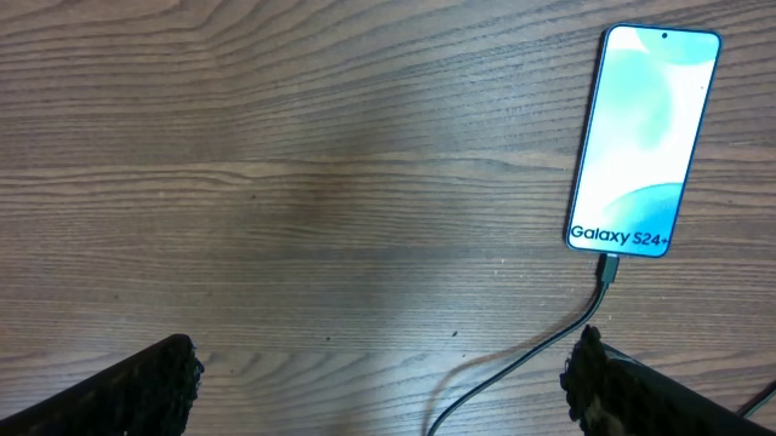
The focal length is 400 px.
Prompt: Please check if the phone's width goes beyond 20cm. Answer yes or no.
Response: No

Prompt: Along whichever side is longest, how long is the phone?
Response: 16cm

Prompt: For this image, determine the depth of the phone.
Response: 26cm

